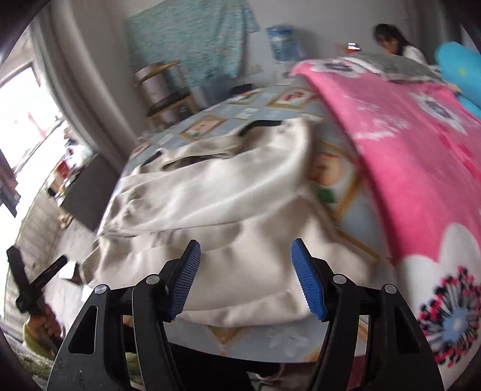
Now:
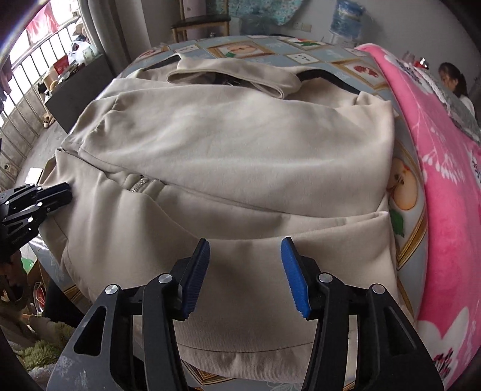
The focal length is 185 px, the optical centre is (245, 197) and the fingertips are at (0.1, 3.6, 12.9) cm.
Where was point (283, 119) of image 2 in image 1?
[232, 171]
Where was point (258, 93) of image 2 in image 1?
[216, 160]
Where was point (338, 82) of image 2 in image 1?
[268, 123]
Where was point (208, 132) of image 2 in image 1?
[193, 195]
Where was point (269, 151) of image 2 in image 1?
[226, 192]
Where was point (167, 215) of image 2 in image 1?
[181, 248]
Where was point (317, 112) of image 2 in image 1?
[252, 155]
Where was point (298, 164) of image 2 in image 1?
[242, 193]
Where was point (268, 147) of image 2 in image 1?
[226, 190]
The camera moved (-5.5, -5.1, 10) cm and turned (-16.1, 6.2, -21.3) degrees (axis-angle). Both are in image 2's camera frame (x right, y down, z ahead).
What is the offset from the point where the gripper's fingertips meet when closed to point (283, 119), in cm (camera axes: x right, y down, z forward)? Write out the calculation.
In image 1: (232, 171)
Lens distortion: small
Corrected for the turn = (232, 171) rotated by (16.1, -6.2, 21.3) degrees = (232, 108)
Parallax in x = 232 - 283 = -51 px
Pixels from centre = 232 - 245 = -13 px
Depth = (focal length × move right - pixels from centre × move ahead) / parallax = (185 × (-5.5) - (-13) × 10) / (-51) = (-1017.5 - (-130)) / (-51) = -887.5 / (-51) = 17.4 cm
Right of the camera ≈ 3.9 cm
Down from the camera ≈ -8.0 cm
Offset = (right, down, depth) - fingertips = (3.9, -8.0, 17.4) - (0.1, 3.6, 12.9) = (3.8, -11.6, 4.5) cm
Between the fingers? no
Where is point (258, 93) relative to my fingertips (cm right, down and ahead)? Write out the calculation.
In image 1: (216, 160)
Lens distortion: noticeable, but triangulation still works here
Corrected for the turn = (216, 160) rotated by (16.1, -6.2, 21.3) degrees = (219, 87)
Parallax in x = 219 - 258 = -39 px
Pixels from centre = 219 - 245 = -26 px
Depth = (focal length × move right - pixels from centre × move ahead) / parallax = (185 × (-5.5) - (-26) × 10) / (-39) = (-1017.5 - (-260)) / (-39) = -757.5 / (-39) = 19.4 cm
Right of the camera ≈ 1.6 cm
Down from the camera ≈ -12.2 cm
Offset = (right, down, depth) - fingertips = (1.6, -12.2, 19.4) - (0.1, 3.6, 12.9) = (1.5, -15.8, 6.5) cm
Between the fingers? no
